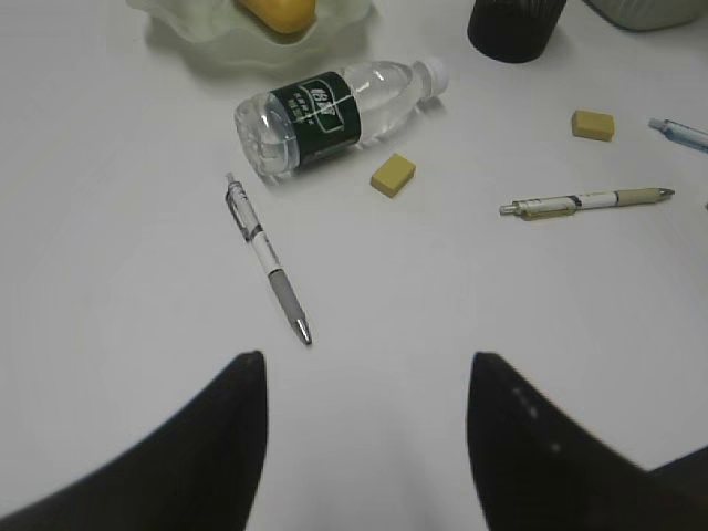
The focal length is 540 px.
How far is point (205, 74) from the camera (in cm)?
47.5
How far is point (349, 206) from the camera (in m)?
0.411
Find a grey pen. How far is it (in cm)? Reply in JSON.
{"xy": [269, 257], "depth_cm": 37.2}
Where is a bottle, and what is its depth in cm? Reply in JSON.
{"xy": [332, 110], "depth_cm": 39.5}
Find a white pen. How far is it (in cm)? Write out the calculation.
Pixel: (586, 200)
Edges: (499, 213), (674, 194)
Span in the image = sqrt((674 - 499)^2 + (213 - 194)^2) = 176 px
Physical span ≈ 14.4 cm
Distance = focal length * physical span / span in the image = 540 * 14.4 / 176 = 44.2 cm
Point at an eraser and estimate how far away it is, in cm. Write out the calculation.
Pixel: (393, 175)
Edges: (379, 190), (408, 161)
Span in the image = sqrt((408 - 379)^2 + (190 - 161)^2) = 41 px
Physical span ≈ 3.4 cm
Distance = focal length * physical span / span in the image = 540 * 3.4 / 41 = 44.8 cm
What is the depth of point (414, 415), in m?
0.330
